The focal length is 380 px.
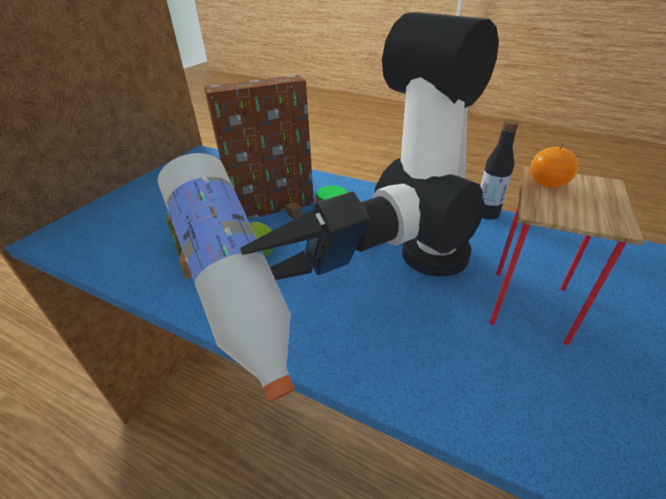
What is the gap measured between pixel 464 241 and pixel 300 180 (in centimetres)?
42.6

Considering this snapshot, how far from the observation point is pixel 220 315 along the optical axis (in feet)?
1.328

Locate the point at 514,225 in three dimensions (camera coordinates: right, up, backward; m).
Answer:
(0.333, 0.043, -0.697)

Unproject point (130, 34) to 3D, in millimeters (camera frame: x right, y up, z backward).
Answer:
(-543, 577, -1021)

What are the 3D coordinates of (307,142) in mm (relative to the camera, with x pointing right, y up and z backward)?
(-60, 254, -903)

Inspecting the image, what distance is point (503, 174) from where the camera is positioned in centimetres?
85.7

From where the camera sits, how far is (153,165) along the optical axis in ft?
3.920

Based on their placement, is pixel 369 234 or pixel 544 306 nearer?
pixel 369 234

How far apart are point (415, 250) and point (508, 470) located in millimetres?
415

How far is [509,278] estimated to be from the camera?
0.604 metres

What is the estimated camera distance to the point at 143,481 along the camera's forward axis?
4.045 ft

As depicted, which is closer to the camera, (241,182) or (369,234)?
(369,234)

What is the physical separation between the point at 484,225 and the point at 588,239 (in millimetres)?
270

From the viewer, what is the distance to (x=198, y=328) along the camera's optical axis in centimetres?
68.5

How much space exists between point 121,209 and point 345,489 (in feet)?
3.509

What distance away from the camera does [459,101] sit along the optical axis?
512mm

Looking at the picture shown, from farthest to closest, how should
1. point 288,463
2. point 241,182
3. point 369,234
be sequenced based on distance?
point 288,463 → point 241,182 → point 369,234

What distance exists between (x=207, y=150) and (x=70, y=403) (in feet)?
3.612

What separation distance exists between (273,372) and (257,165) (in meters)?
0.596

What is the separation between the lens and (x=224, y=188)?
1.566 feet

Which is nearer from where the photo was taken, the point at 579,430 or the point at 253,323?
the point at 253,323

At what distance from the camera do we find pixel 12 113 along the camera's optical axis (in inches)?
32.95

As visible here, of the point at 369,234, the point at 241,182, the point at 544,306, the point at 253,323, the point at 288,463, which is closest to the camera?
the point at 253,323
